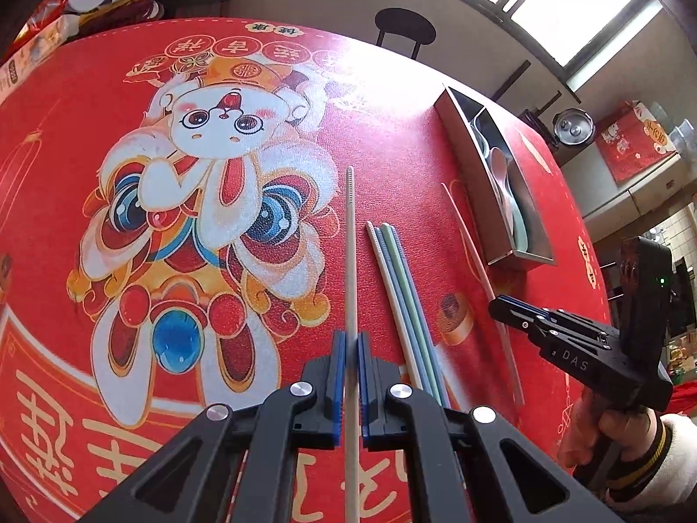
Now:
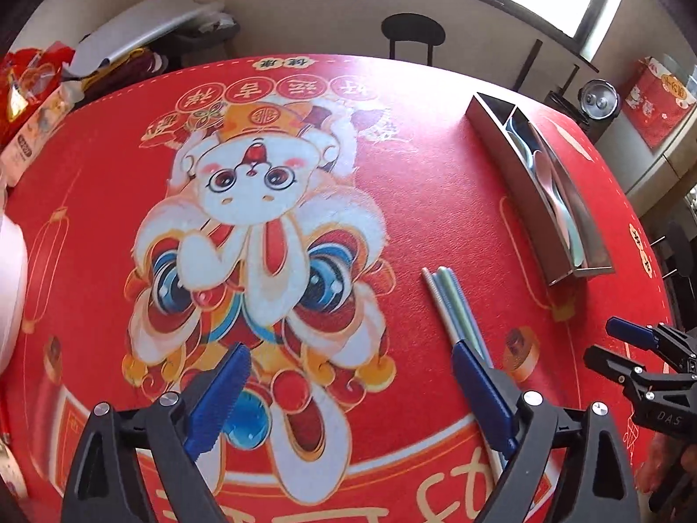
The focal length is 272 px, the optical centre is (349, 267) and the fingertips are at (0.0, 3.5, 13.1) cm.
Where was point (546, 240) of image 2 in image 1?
[490, 223]
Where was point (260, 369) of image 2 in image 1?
[199, 290]
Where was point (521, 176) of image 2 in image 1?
[475, 163]
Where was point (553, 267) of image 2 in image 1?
[494, 248]
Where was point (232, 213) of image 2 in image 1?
[199, 147]
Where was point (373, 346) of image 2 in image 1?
[311, 282]
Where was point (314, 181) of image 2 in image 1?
[280, 132]
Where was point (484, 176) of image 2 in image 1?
[440, 158]
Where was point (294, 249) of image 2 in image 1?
[251, 185]
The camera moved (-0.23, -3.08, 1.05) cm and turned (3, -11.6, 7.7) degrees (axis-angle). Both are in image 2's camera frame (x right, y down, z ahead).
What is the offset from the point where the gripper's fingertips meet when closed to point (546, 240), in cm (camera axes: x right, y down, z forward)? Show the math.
Same point in image 1: (490, 223)
Lens distortion: too large to triangulate
Estimated depth ≈ 20.8 cm
Right of the camera ≈ 18.7 cm
Down from the camera ≈ -2.6 cm
Offset = (right, down, depth) - fingertips = (18.7, -2.6, 20.8) - (0.0, 3.5, 13.1) = (18.7, -6.1, 7.7) cm
Between the fingers? no
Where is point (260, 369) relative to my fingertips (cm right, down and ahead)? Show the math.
Same point in image 1: (199, 290)
Lens distortion: too large to triangulate
Estimated depth ≈ 15.5 cm
Right of the camera ≈ -5.6 cm
Down from the camera ≈ 6.3 cm
Offset = (right, down, depth) - fingertips = (-5.6, 6.3, 15.5) - (0.0, 3.5, 13.1) = (-5.6, 2.8, 2.4) cm
Between the fingers? no
